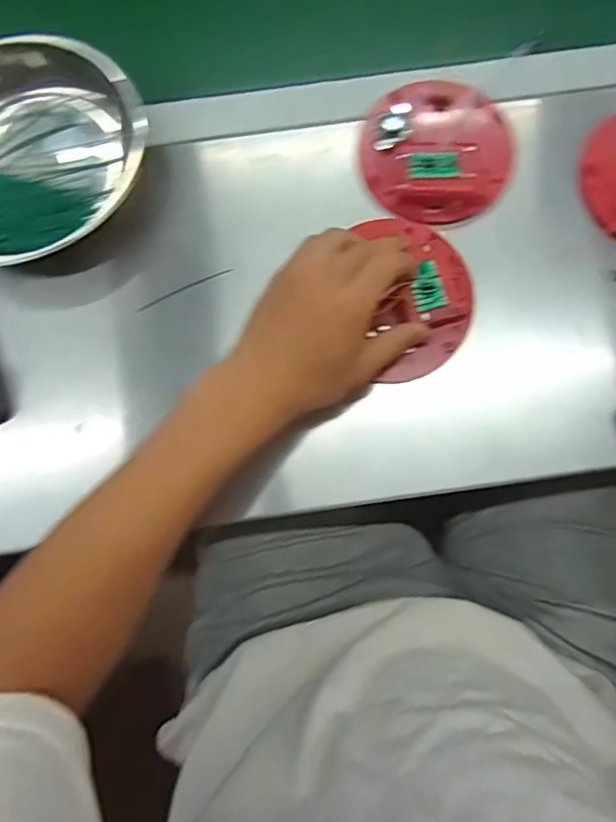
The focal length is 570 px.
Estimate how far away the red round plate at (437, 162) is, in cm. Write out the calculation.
Endpoints: (358, 153), (515, 153)
True size ≈ 12.1 cm
Size in the image = 515 − 358 = 157 px
Distance from the camera = focal length × true size / size in the image = 570 × 12.1 / 157 = 43.9 cm
